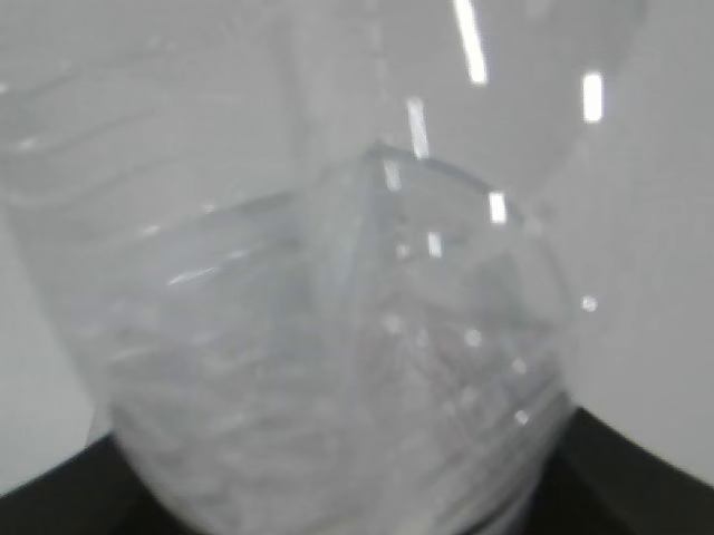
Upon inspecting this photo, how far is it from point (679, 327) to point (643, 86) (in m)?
0.114

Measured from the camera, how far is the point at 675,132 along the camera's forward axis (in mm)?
250

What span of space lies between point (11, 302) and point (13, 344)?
28 millimetres

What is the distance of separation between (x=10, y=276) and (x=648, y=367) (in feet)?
1.229

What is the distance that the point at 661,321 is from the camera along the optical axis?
242 millimetres

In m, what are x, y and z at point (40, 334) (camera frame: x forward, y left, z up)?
(0.355, 0.205, -0.056)

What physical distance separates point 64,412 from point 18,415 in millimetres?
34

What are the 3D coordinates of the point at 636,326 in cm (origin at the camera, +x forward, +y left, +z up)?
(24.6, -12.4, -3.5)

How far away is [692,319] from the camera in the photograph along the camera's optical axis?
0.777 feet

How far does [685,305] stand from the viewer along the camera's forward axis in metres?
0.238

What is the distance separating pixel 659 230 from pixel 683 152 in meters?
0.036

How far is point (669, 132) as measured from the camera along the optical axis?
0.252m

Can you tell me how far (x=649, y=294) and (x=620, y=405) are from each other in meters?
0.051

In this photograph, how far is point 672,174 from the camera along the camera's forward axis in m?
0.248

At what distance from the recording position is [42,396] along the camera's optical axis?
35.4 cm

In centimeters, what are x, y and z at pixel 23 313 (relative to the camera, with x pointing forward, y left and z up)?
(35.8, 21.8, -4.3)

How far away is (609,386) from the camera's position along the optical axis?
249mm

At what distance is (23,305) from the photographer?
0.358 m
